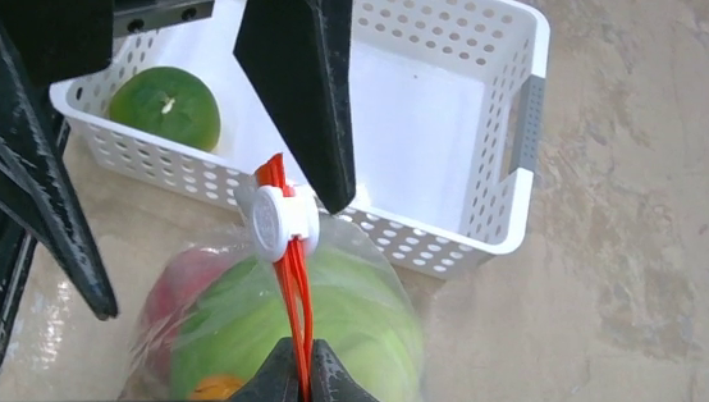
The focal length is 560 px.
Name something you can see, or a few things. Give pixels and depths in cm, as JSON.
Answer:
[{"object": "zipper", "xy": [294, 295], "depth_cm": 11.4}]

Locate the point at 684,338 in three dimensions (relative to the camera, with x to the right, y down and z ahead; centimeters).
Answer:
(24.8, 10.4, 43.4)

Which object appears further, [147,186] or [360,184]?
[360,184]

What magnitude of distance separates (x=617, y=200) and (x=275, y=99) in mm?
381

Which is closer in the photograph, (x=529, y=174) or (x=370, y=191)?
(x=529, y=174)

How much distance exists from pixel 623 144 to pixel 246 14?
0.421m

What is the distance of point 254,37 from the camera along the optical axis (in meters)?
0.186

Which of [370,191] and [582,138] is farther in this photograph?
[582,138]

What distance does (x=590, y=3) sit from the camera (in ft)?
1.901

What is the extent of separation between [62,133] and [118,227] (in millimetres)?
88

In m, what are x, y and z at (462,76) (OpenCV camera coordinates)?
(0.093, -0.108, 0.493)

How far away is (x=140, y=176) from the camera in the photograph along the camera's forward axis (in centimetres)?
38.2

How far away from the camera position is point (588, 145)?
1.629ft

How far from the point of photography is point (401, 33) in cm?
47.1

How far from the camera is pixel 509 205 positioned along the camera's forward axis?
1.168 ft

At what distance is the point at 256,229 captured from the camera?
11.9cm

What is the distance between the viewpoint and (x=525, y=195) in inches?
13.99

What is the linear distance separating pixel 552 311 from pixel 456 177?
123 millimetres
